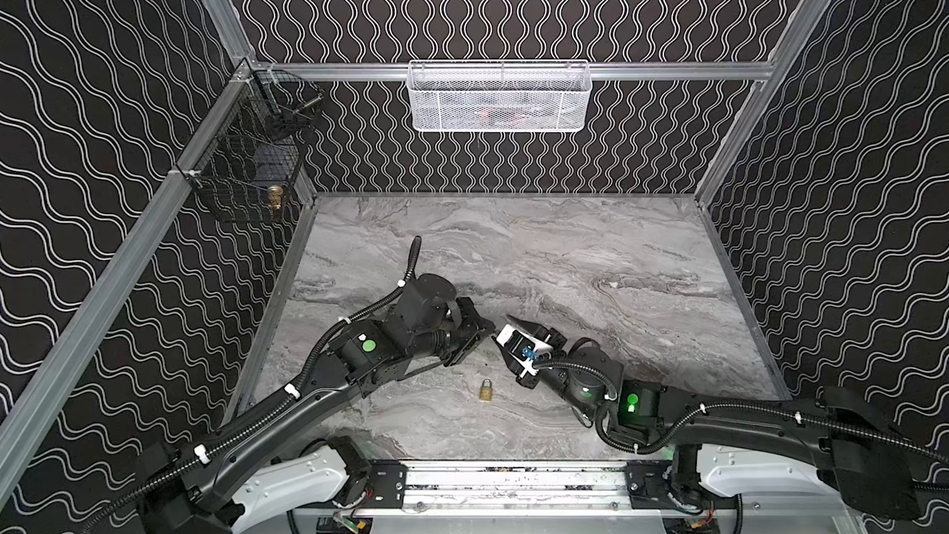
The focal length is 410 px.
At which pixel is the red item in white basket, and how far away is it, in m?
(486, 112), 0.971 m
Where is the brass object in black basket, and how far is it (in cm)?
(275, 191), 82.3 cm
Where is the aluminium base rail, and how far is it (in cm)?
(462, 489), 76.8 cm
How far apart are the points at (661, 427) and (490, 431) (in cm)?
38.2
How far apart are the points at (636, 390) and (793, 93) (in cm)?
77.2
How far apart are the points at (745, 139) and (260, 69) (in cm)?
118.6
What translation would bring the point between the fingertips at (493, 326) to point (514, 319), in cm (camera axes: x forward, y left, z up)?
-2.6, -3.5, 1.8
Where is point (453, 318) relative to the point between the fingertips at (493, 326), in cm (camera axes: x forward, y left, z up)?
-8.3, 6.3, 3.1
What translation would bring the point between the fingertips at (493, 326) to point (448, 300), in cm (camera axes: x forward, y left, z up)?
-18.0, 6.3, 7.2
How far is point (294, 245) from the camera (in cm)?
116.5
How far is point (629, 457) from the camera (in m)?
0.789
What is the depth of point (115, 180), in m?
0.604
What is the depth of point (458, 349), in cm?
63.9
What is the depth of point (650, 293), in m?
1.021
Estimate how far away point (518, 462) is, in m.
0.789
